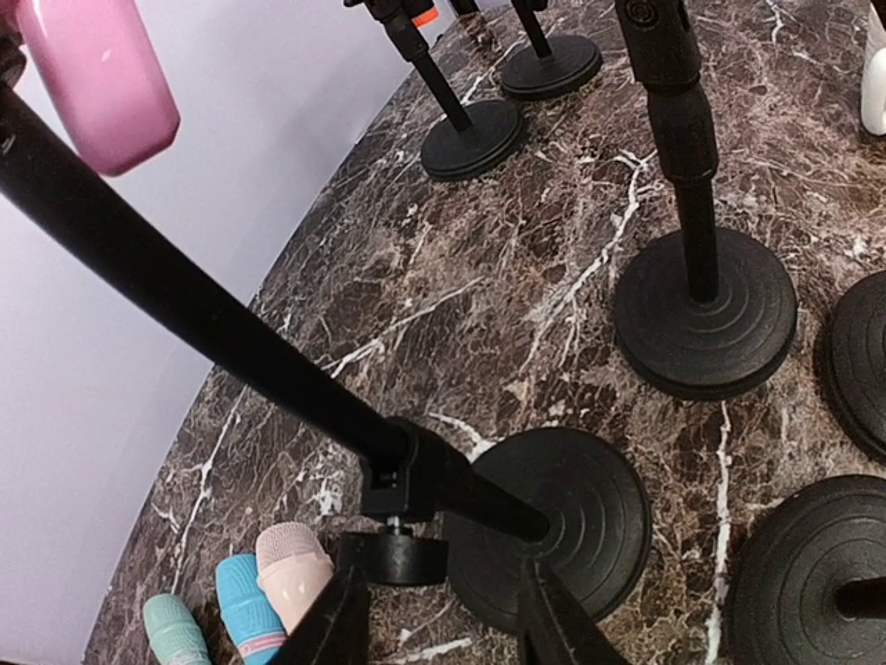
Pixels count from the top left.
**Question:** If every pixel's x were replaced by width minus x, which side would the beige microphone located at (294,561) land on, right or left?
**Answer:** Right

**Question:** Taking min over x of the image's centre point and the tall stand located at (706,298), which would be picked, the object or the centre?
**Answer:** The centre

